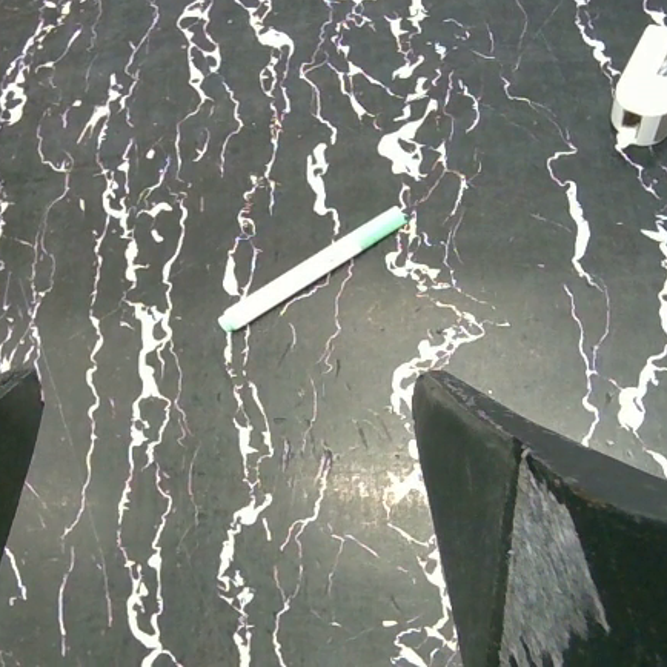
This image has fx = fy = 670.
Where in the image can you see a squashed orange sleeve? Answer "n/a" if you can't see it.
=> n/a
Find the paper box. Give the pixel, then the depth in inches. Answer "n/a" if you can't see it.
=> n/a
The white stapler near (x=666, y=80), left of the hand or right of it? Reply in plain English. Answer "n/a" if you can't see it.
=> Horizontally, the white stapler near (x=666, y=80) is offset from the gripper to the right.
